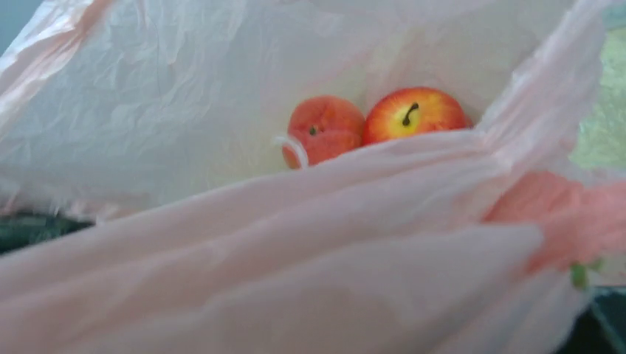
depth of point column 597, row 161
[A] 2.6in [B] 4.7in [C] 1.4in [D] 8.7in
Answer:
D
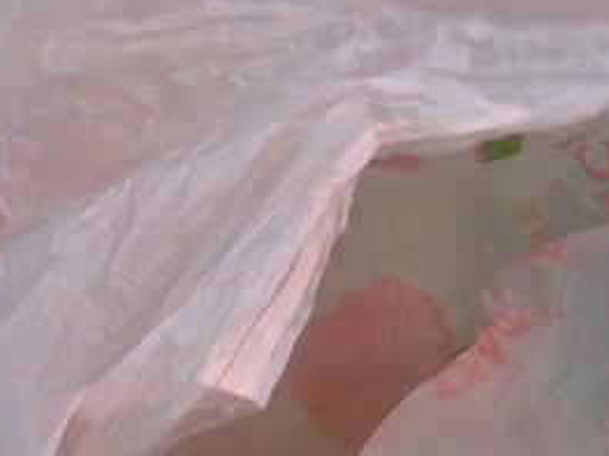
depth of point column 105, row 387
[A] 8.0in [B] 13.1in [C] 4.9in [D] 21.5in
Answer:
C
